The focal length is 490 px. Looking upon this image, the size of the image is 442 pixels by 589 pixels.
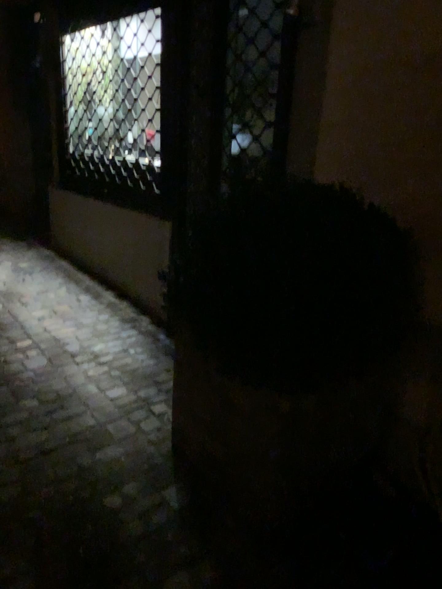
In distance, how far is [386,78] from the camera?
1714 millimetres

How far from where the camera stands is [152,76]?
2822 mm

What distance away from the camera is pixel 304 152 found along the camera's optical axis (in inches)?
81.9

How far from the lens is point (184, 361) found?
1.70 m

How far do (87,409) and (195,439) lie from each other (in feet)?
2.07

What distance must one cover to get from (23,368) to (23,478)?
0.81 metres

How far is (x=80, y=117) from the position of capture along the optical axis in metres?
3.67

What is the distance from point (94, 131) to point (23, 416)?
2.26 m

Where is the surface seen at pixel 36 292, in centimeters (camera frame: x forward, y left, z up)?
(333, 126, -3)

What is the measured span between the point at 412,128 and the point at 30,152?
353 cm

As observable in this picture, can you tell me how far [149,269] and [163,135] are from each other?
850 mm

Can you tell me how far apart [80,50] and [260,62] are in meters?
1.94

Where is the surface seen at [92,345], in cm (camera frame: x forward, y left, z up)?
(275, 72, -32)

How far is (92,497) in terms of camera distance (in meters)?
1.71

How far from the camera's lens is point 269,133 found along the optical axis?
216cm

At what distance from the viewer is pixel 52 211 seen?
4.41 m

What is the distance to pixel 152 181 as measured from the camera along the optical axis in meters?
3.06

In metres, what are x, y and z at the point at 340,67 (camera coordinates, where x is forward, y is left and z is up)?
(1.87, -0.46, 0.85)
